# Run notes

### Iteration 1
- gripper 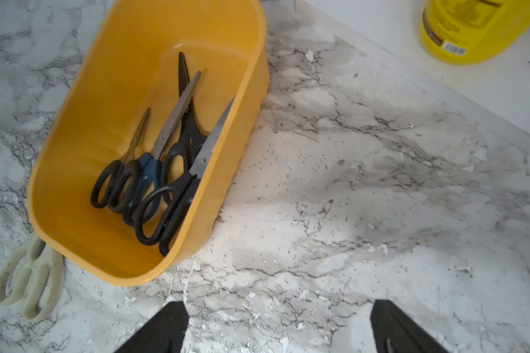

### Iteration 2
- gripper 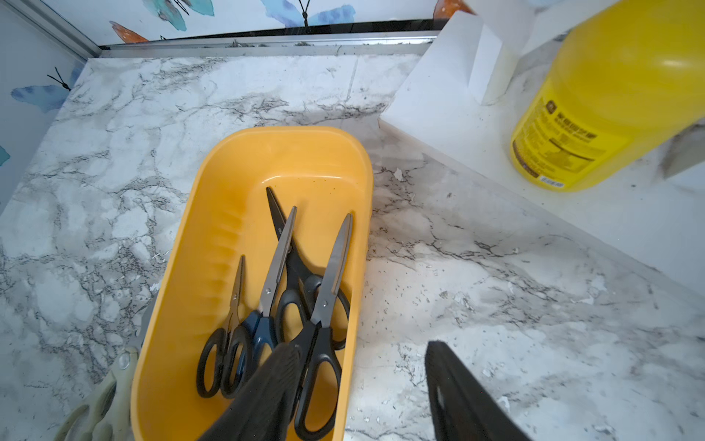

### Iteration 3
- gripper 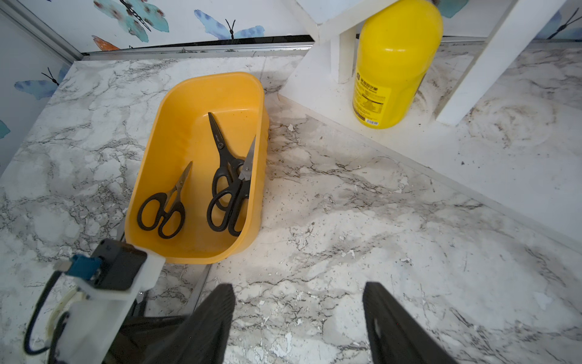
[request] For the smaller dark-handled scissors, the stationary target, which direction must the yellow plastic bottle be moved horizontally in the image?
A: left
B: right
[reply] A
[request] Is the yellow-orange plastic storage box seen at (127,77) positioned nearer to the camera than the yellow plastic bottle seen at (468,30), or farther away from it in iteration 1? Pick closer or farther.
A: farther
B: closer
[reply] A
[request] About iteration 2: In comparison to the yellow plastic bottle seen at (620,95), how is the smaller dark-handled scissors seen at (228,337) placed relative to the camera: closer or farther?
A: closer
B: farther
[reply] B
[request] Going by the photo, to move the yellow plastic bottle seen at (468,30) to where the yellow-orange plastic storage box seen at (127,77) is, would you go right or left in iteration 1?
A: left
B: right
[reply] A
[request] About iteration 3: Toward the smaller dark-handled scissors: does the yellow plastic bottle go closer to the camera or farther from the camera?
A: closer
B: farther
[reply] B
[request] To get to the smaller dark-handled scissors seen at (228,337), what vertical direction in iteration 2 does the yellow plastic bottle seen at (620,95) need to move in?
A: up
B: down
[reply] B
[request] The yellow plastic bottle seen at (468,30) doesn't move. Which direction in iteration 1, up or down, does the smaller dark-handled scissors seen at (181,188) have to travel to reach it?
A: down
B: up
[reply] B
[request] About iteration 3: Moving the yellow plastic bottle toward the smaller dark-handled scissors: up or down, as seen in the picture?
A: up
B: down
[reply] B
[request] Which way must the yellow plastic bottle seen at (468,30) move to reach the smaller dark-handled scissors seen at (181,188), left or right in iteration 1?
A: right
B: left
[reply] B
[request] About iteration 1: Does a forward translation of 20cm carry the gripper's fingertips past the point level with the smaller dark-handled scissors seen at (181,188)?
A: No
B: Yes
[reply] B
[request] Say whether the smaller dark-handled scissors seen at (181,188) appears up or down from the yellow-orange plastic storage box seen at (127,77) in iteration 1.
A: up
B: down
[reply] B
